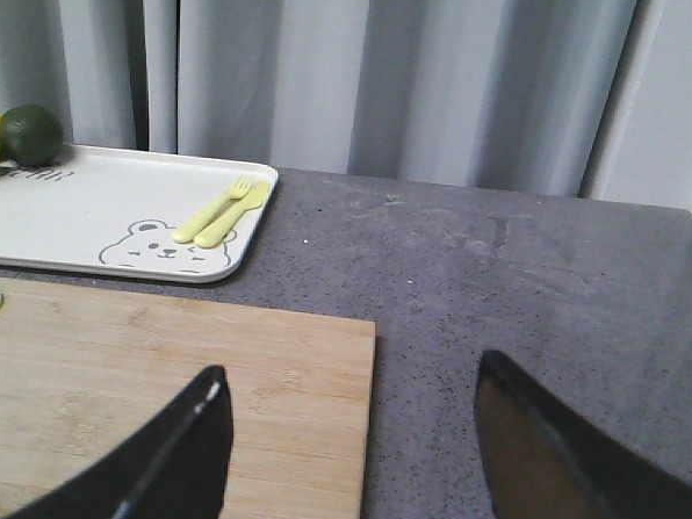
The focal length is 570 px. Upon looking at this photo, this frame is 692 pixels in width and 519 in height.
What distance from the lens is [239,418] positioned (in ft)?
1.123

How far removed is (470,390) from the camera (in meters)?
0.402

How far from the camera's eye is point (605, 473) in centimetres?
7.2

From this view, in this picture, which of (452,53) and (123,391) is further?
(452,53)

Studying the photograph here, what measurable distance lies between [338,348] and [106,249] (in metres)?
0.250

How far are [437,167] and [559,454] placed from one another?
2.280ft

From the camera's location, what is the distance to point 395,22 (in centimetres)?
67.2

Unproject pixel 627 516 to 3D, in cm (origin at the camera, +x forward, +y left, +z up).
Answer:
(6.2, -3.0, -2.7)

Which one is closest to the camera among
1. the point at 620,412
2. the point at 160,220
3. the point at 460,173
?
the point at 620,412

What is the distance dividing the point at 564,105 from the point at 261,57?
0.382 m

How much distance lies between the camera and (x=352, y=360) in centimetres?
39.4

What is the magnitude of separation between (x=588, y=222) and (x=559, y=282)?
6.24 inches

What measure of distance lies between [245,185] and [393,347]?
30.4cm

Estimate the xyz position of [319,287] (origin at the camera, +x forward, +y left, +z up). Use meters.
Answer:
(0.500, 0.023, -0.024)

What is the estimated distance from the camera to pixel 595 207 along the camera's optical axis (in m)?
0.701

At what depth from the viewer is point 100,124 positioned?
2.412 feet

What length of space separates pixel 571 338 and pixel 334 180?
35.7cm

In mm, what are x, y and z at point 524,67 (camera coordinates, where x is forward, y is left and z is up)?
(689, -215, 232)

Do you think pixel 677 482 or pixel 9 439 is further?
pixel 9 439

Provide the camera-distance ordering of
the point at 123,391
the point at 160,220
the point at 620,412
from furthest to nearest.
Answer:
the point at 160,220 → the point at 620,412 → the point at 123,391

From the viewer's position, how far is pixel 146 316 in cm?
42.0

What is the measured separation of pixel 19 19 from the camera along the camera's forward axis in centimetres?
70.6
